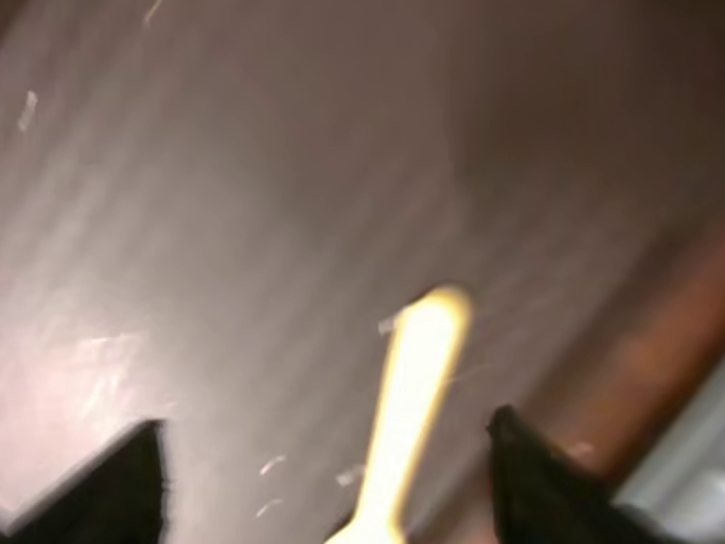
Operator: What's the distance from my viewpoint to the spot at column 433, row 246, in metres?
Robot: Roughly 0.264 metres.
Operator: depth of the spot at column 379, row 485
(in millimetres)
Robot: The spot at column 379, row 485 sits about 271 millimetres away.
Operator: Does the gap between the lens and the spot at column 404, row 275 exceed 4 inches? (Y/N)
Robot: Y
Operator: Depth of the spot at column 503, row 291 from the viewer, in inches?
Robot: Around 10.6 inches.
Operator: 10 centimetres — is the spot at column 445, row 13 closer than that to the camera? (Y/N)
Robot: N
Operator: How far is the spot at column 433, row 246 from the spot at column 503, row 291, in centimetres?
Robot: The distance is about 3.8 centimetres.
